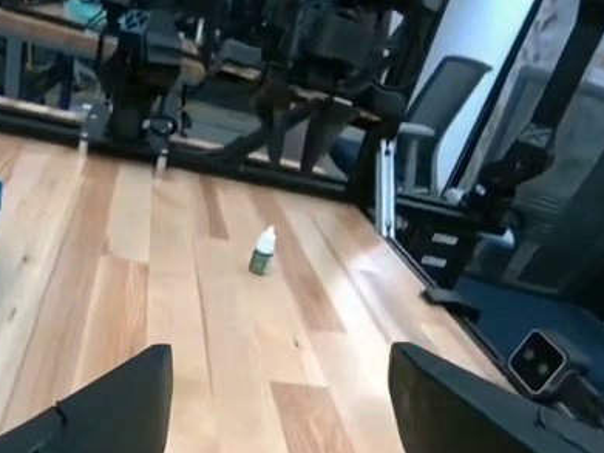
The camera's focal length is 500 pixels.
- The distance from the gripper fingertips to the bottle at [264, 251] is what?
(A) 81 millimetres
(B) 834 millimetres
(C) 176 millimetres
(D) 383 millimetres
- (D)
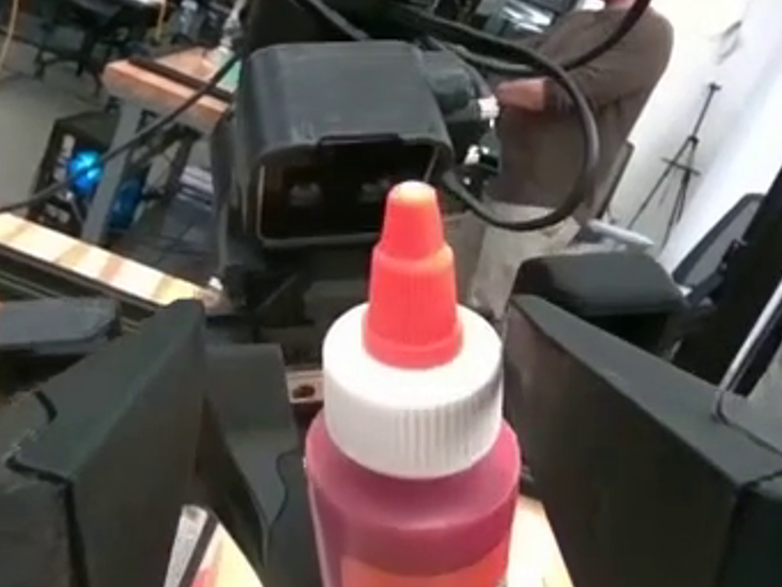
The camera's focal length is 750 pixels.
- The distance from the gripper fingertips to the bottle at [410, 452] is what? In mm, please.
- 18 millimetres
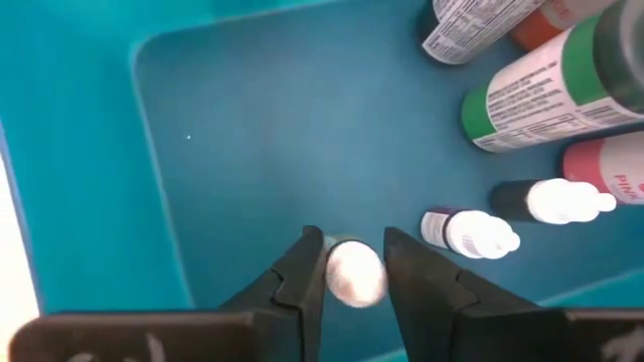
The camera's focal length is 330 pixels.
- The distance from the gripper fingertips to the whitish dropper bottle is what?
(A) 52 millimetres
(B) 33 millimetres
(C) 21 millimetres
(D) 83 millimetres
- (C)
